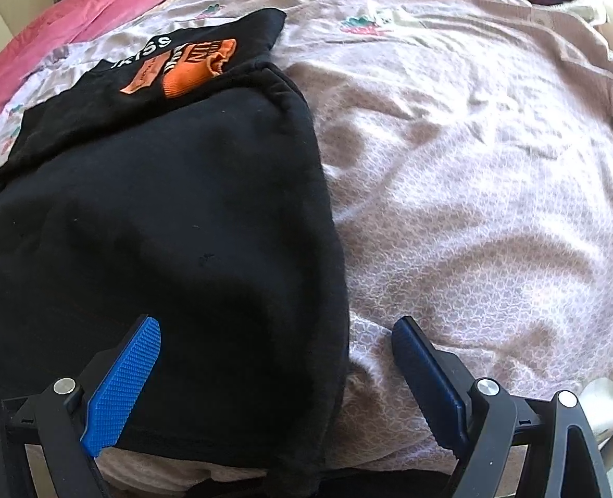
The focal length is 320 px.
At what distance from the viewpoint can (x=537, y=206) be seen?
12.4cm

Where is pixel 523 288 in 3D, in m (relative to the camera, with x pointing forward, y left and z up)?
(0.108, -0.089, -0.017)

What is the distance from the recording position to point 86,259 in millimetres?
149

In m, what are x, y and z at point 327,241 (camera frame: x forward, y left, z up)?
(0.126, -0.008, 0.003)

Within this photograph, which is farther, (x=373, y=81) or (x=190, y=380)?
(x=373, y=81)

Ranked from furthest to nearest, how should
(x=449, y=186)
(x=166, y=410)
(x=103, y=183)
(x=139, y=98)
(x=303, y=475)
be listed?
(x=139, y=98) > (x=103, y=183) > (x=449, y=186) > (x=166, y=410) > (x=303, y=475)

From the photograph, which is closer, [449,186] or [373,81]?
[449,186]

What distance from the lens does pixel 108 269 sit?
0.469ft

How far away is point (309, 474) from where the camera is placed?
0.294 feet

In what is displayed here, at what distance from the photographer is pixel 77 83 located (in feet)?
1.099

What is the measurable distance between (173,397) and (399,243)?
0.115 meters

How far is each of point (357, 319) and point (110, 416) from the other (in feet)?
0.295

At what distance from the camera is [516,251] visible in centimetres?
11.5

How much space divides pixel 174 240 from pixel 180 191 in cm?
3.3

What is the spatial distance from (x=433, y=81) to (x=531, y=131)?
3.12 inches

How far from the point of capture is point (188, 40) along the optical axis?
0.322 metres

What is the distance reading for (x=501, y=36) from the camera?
0.750 ft

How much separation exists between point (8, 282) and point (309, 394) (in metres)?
0.235

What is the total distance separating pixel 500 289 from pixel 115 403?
0.139 metres

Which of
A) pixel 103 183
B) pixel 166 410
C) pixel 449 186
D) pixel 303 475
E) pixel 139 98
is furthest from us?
pixel 139 98

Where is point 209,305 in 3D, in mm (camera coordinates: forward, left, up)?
(123, 38, -23)

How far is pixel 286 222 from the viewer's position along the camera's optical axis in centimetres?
13.6

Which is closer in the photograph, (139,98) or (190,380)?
(190,380)
